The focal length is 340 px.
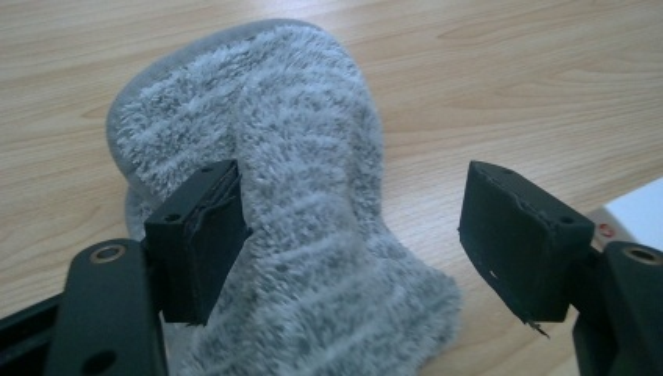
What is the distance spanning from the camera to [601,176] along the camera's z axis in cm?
17.4

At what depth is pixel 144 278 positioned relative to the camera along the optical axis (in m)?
0.06

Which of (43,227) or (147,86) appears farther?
(43,227)

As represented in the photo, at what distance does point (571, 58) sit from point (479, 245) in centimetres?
19.1

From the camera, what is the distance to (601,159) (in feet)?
0.59

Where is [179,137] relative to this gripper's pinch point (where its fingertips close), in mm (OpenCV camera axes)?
(-64, -26, 7)

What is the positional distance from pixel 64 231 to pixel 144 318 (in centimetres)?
13.5

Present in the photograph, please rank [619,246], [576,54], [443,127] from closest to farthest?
[619,246] → [443,127] → [576,54]

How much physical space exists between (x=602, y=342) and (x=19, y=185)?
226 mm

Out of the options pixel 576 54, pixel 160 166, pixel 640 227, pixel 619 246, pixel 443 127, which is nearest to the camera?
pixel 619 246

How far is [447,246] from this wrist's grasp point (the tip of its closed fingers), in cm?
6.1

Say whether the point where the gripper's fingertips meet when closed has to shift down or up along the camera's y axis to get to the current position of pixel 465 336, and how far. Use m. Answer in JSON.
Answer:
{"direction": "down", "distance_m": 0.052}

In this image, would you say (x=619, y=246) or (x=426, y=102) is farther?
(x=426, y=102)

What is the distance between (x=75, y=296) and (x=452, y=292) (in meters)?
0.10

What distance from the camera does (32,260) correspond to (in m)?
0.14

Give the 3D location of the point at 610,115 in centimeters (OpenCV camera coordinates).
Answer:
(16.0, -4.2, 19.4)

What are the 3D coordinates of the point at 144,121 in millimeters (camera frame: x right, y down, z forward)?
(-70, -25, 126)

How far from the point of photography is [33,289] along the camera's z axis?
0.14 metres

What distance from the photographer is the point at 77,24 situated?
0.22 meters

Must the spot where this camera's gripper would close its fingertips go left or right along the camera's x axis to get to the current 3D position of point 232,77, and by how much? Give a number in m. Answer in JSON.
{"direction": "left", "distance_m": 0.049}

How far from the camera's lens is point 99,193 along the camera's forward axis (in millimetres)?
161

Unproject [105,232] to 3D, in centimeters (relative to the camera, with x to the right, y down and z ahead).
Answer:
(-10.2, 2.0, 15.2)

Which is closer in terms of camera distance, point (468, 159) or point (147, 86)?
point (147, 86)

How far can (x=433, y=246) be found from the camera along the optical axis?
0.502 feet

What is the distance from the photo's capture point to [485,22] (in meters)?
0.23

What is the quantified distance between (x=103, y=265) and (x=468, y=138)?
6.74 inches

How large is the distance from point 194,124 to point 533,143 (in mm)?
170
